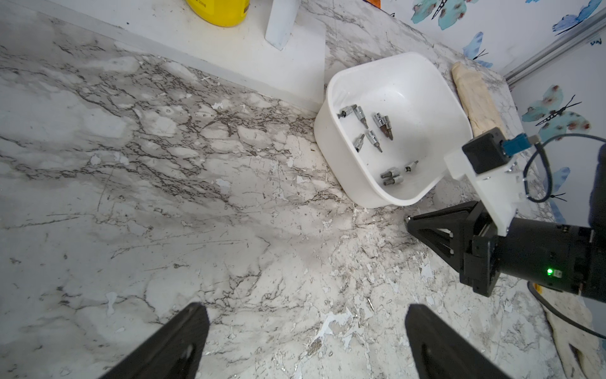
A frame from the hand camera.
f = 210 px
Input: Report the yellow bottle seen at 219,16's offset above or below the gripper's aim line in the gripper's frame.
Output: 147 mm up
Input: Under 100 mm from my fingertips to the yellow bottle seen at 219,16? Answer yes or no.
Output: no
